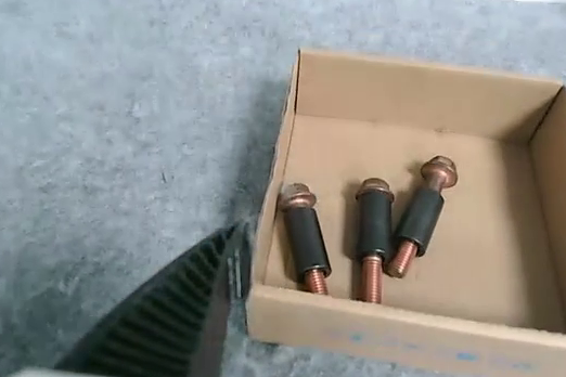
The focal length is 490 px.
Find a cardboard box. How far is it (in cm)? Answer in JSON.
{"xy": [514, 295], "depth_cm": 23.9}
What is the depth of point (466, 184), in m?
0.281
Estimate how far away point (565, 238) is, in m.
0.246
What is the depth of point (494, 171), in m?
0.289
